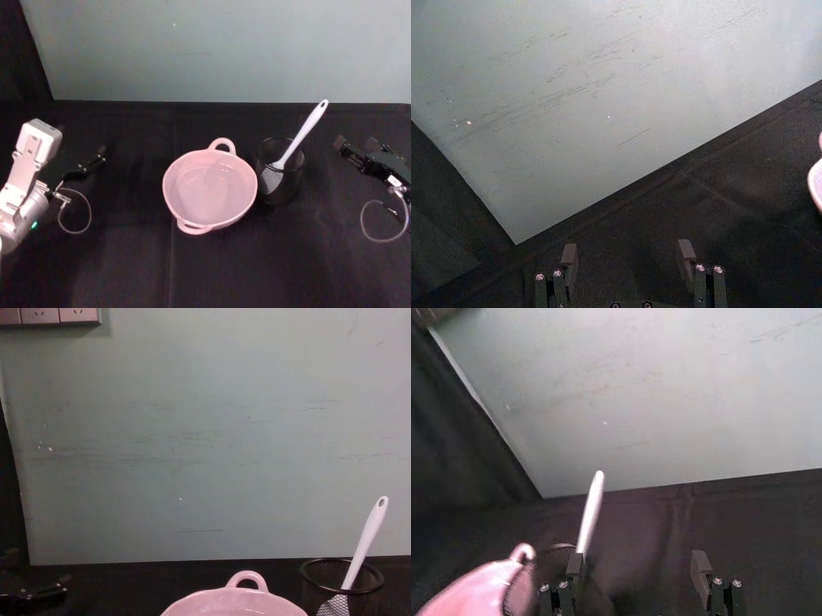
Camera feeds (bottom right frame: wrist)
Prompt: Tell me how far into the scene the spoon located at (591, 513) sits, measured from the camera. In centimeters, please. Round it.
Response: 24

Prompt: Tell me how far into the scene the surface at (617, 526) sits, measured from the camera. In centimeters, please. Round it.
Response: 45

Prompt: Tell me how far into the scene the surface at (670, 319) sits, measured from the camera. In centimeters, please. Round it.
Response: 60

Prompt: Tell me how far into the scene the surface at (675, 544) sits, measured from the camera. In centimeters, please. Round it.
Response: 38

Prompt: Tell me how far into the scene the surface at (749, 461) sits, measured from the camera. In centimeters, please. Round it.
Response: 73

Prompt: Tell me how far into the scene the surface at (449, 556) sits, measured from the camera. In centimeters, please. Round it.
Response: 57

